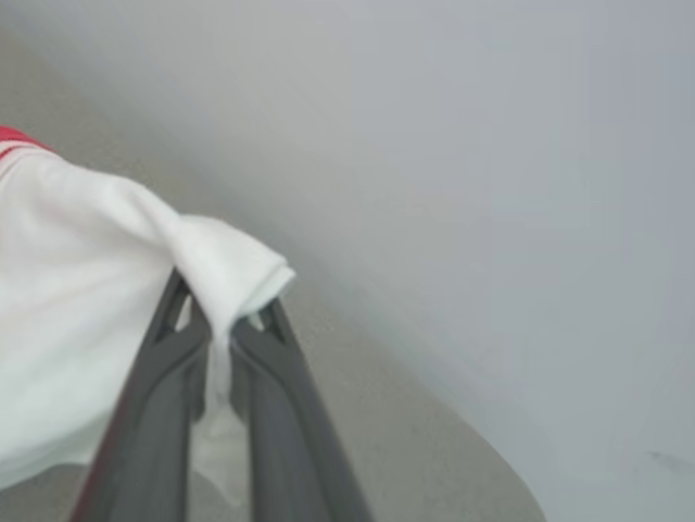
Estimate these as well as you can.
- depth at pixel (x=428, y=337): 27.3 inches.
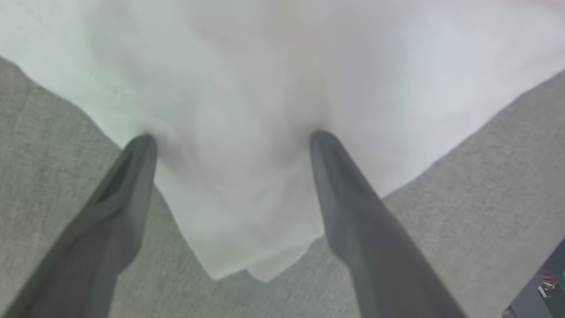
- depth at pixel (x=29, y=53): 3.7 inches.
